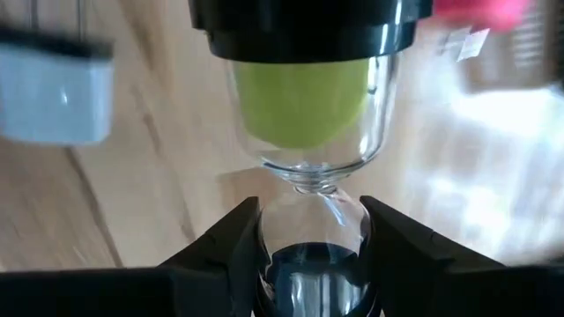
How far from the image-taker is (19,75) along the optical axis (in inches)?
3.43

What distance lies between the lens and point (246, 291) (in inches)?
3.11

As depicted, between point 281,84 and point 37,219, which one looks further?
point 37,219

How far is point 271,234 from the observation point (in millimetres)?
82

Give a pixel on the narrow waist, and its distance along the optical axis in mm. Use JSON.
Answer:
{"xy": [307, 187], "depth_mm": 80}

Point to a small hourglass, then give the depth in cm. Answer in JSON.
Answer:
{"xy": [303, 105], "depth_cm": 6.3}

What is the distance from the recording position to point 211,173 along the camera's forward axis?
15.4cm

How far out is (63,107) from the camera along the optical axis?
95mm

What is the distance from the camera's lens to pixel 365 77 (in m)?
0.062

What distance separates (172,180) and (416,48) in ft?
0.525

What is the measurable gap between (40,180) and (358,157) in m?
0.139

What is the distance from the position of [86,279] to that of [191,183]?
0.121 metres

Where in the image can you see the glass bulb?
[307,251]

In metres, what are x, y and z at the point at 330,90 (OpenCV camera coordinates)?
(0.009, -0.015, 0.061)

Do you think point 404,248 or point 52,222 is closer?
point 404,248

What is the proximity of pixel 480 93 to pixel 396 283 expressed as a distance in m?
0.191

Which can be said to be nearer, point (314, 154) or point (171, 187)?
point (314, 154)

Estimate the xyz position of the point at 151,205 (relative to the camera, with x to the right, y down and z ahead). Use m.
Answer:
(-0.072, 0.025, 0.149)

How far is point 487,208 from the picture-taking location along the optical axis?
0.909 ft

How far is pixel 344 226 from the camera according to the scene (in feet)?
0.264
